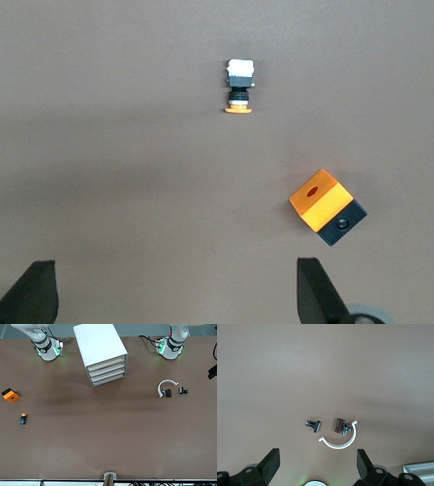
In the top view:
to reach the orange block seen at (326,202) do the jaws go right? Yes
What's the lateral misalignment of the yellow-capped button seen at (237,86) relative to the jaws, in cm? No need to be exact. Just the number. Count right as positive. 6
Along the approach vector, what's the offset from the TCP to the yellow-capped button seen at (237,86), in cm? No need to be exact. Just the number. 43
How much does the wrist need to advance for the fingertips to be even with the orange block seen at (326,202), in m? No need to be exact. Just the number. 0.39
